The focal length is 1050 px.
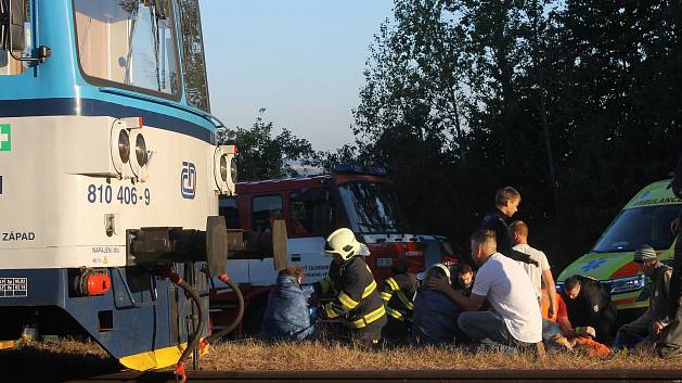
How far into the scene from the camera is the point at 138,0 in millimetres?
7701

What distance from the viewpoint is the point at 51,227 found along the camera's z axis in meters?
6.61

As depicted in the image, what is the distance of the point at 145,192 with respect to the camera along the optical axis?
24.1 feet

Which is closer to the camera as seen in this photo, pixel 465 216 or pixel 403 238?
pixel 403 238

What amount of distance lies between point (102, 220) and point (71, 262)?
36 cm

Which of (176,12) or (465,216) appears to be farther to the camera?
(465,216)

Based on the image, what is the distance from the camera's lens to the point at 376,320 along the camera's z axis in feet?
34.3

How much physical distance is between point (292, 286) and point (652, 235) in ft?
14.6

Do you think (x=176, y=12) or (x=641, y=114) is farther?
(x=641, y=114)

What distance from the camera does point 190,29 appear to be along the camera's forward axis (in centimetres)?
860

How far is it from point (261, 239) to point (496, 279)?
2.39 metres

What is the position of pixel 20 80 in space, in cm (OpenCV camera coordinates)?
(-205, -71, 675)

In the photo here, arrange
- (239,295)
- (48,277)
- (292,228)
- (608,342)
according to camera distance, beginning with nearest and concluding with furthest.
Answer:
(48,277) → (239,295) → (608,342) → (292,228)

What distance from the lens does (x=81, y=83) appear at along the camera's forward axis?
6.82m

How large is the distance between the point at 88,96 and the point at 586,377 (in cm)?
399

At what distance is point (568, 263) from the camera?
21.8m

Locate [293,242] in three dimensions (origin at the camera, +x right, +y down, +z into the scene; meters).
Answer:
(-0.66, 0.71, 14.65)

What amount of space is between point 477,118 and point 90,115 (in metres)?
20.3

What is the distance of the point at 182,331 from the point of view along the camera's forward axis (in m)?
7.84

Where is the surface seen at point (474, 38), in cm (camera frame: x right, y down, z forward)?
(333, -382, 2636)

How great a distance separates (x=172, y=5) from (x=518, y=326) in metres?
3.93

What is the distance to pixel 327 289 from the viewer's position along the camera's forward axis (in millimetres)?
11539

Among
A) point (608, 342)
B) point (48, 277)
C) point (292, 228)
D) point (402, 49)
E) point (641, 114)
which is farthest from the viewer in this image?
point (402, 49)
